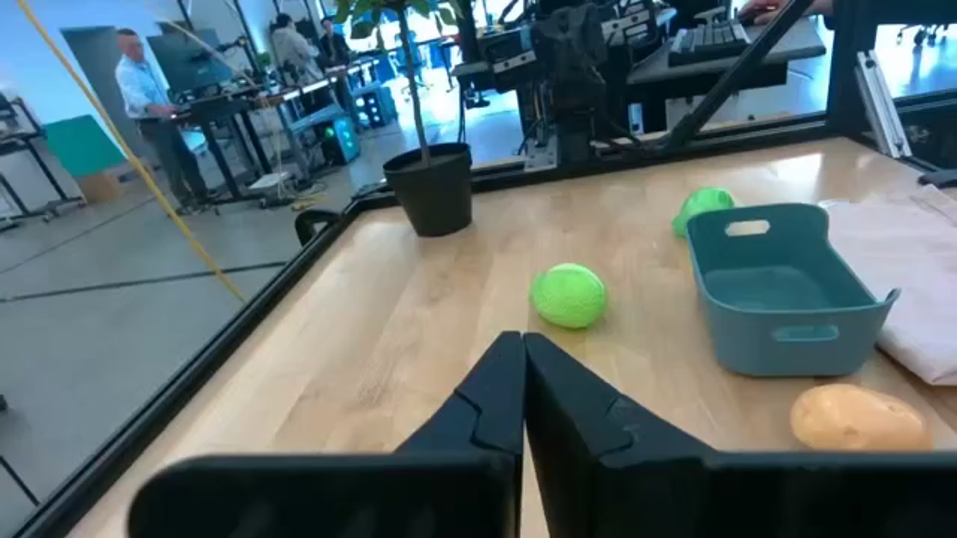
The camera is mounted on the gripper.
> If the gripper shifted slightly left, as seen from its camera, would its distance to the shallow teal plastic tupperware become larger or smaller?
larger
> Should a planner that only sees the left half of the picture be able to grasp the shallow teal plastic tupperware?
no
